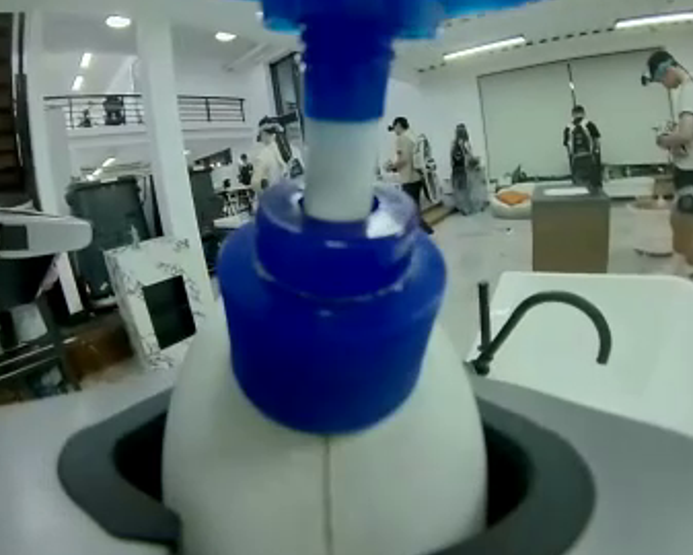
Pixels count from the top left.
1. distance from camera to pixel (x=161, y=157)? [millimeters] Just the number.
1897
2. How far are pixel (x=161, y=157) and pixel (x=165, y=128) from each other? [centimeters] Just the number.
22.5
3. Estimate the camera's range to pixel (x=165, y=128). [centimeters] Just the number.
187.2
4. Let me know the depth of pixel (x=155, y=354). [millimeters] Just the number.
1672
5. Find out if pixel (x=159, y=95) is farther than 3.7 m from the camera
nope
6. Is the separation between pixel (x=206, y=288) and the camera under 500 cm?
yep
